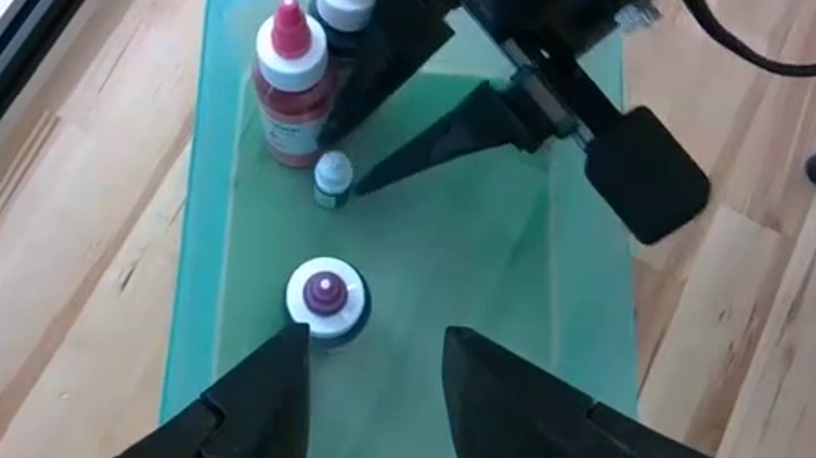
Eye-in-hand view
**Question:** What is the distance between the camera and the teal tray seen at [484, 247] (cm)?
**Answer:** 31.0 cm

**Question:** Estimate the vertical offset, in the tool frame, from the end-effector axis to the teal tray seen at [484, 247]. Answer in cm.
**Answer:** down 4.7 cm

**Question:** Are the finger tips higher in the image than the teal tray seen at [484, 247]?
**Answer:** no

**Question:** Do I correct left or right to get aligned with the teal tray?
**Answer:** right

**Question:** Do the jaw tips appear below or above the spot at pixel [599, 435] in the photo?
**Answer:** above

